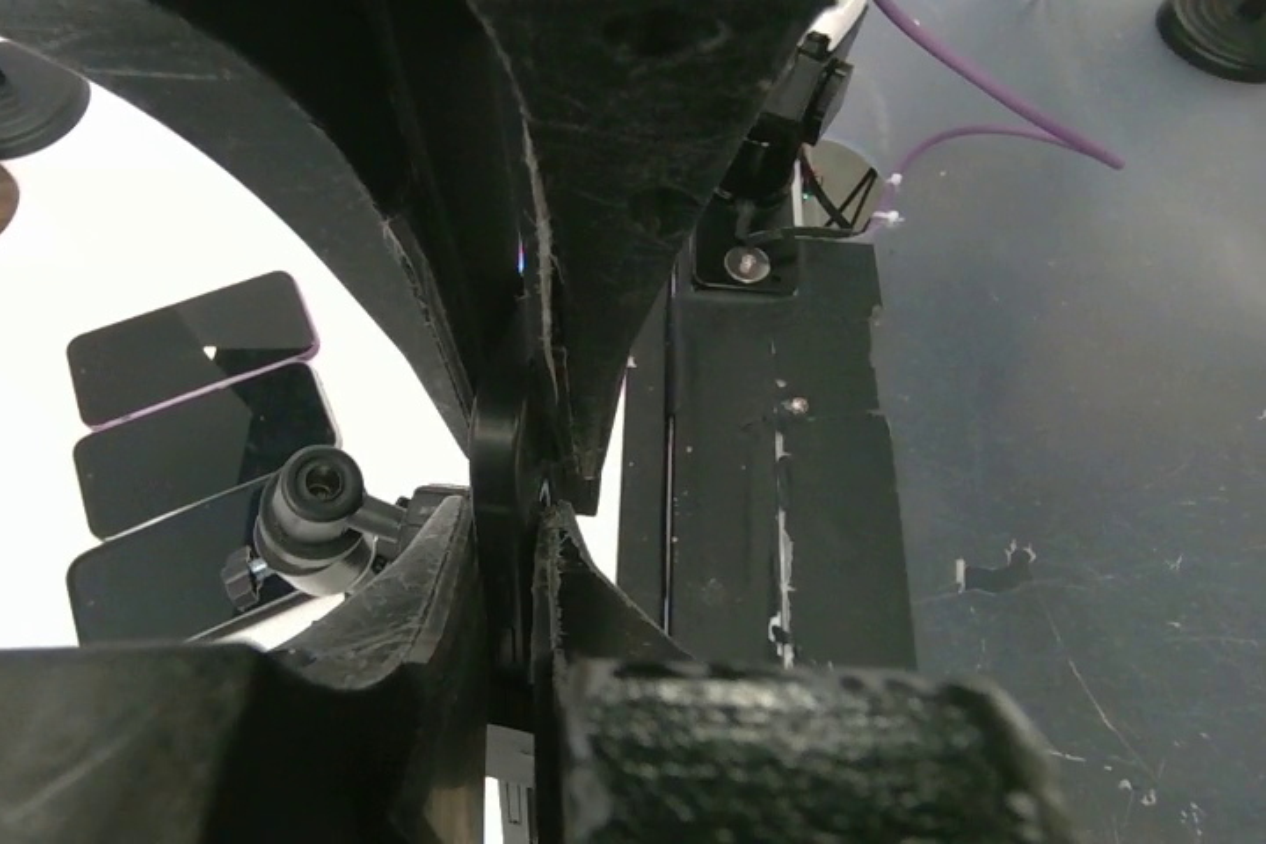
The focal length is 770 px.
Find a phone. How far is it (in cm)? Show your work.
Location: (162, 356)
Edges: (75, 386), (305, 309)
Span in pixels = sqrt((305 - 75)^2 + (386 - 309)^2) = 243 px
Actual span: about 14.6 cm
Depth = focal length * actual span / span in pixels = 770 * 14.6 / 243 = 46.3 cm
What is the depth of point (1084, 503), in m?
0.445
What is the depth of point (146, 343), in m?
0.479
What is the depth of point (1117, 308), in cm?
50.6
